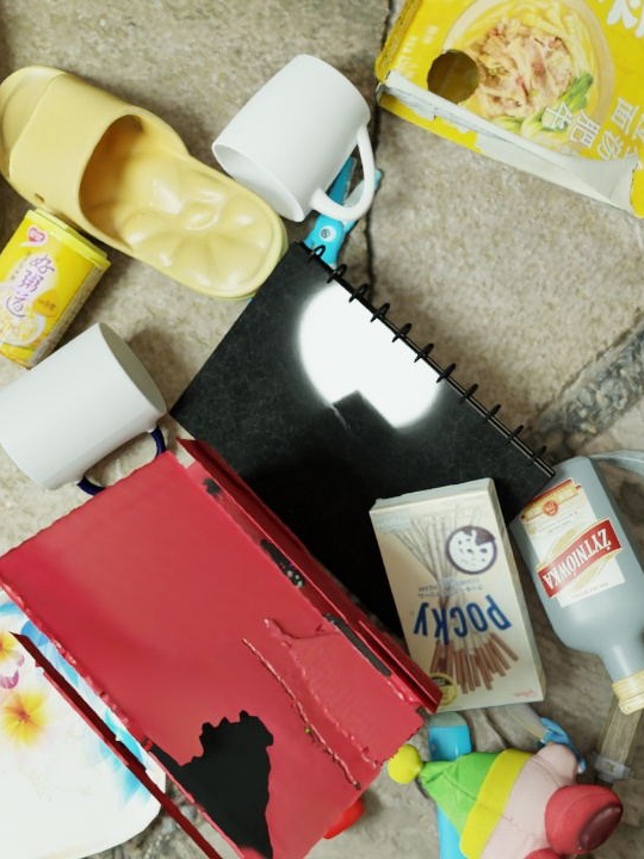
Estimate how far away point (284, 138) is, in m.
0.727
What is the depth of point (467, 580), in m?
0.705
